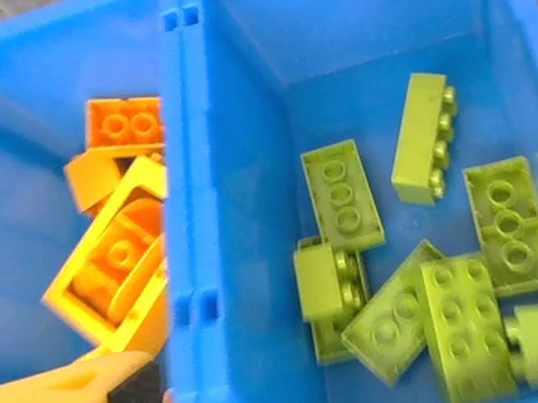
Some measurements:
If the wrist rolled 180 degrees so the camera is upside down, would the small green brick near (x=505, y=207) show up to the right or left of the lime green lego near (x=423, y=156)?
left
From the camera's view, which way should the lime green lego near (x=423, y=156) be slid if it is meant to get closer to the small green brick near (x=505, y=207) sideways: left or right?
right
